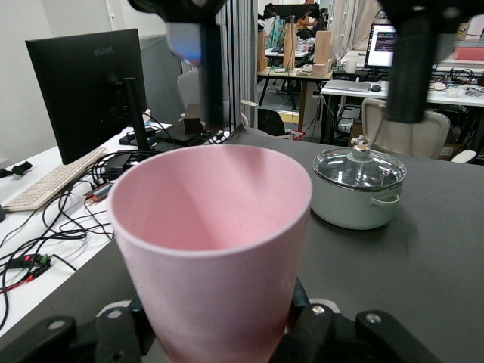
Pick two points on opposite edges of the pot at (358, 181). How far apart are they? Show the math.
Real span ≈ 21.5 cm
Opposite edges: (344, 227), (365, 146)
Span in the image = √((365 - 344)² + (227 - 146)²) = 84 px
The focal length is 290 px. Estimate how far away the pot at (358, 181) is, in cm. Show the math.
Distance from the camera = focal length × real span / span in the image = 290 × 21.5 / 84 = 74.2 cm
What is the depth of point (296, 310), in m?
0.122
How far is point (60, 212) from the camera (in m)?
0.870
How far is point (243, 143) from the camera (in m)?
1.282
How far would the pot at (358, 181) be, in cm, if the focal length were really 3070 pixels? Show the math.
Distance from the camera = focal length × real span / span in the image = 3070 × 21.5 / 84 = 785.8 cm
